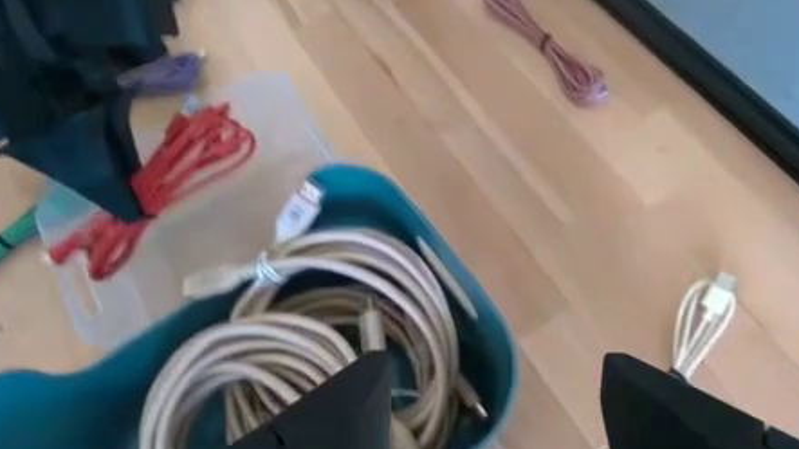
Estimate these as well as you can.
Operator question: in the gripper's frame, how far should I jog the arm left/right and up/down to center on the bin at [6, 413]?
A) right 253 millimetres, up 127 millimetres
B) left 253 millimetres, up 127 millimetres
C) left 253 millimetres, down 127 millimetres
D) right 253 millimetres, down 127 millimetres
C
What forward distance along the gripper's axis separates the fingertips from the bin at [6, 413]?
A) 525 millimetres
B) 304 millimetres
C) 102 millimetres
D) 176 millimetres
D
